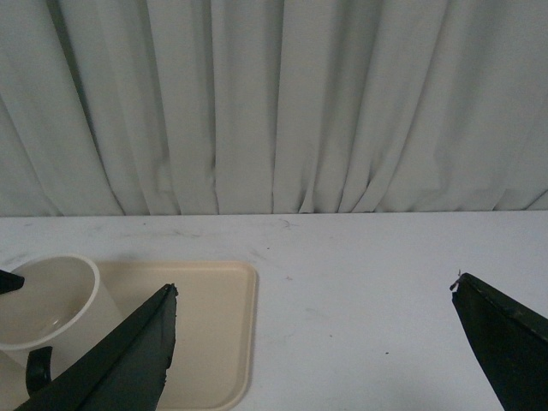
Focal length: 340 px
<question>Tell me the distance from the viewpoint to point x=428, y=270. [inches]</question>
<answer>20.0 inches</answer>
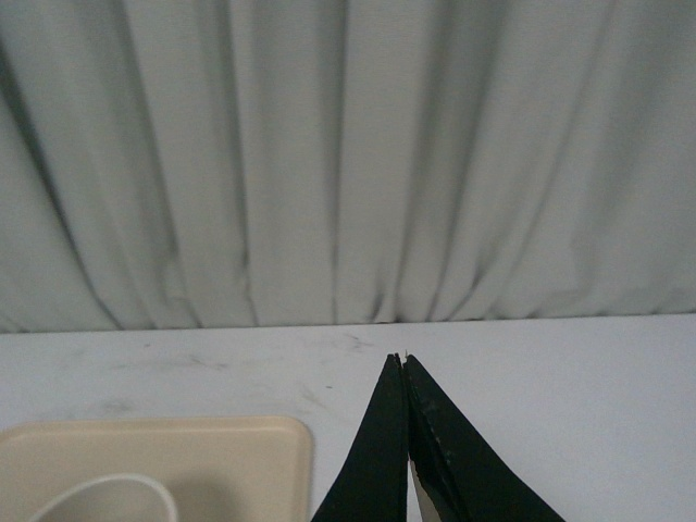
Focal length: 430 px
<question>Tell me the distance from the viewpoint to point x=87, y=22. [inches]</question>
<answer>13.4 inches</answer>
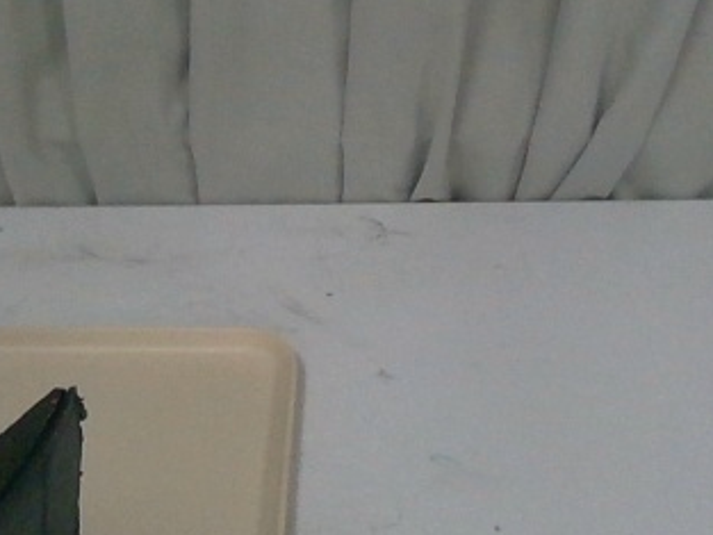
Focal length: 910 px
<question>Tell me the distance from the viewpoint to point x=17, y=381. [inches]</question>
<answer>19.3 inches</answer>
